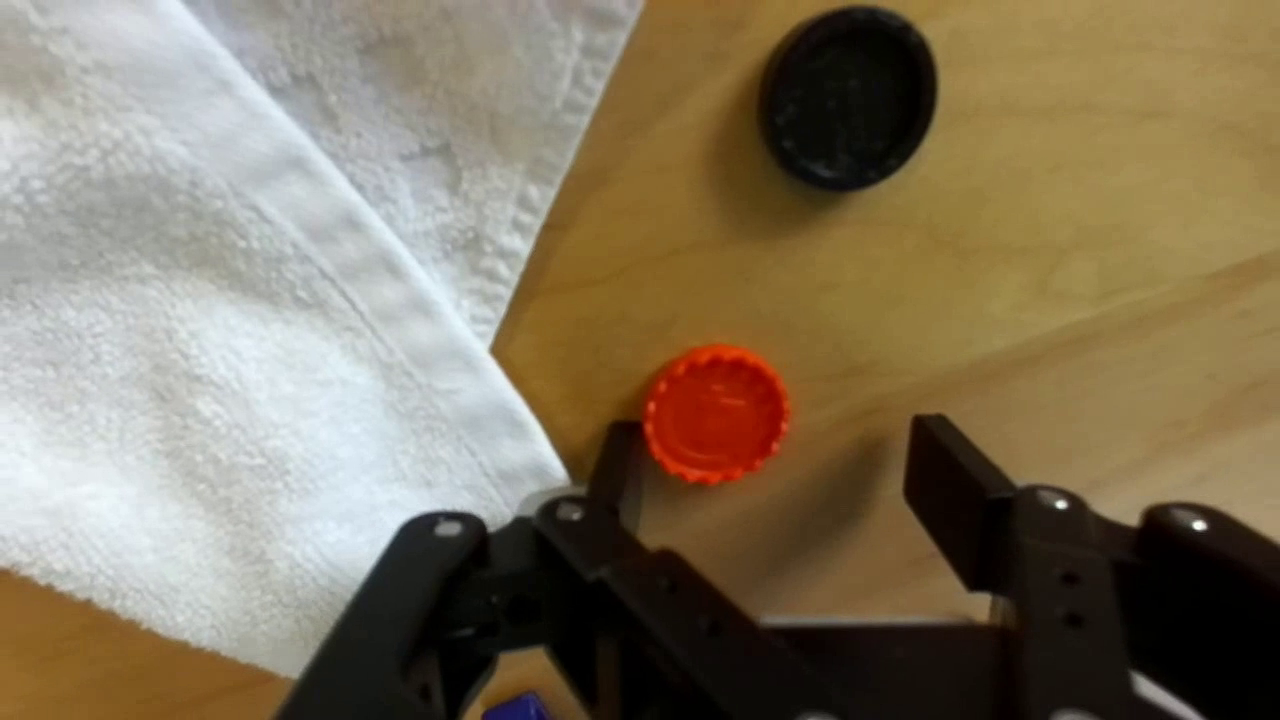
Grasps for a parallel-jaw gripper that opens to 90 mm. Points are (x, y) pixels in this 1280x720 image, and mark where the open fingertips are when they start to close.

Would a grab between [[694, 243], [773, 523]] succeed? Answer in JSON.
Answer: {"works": true}

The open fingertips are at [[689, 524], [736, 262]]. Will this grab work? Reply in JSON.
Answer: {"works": true}

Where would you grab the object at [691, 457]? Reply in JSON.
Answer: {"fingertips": [[667, 517], [760, 272]]}

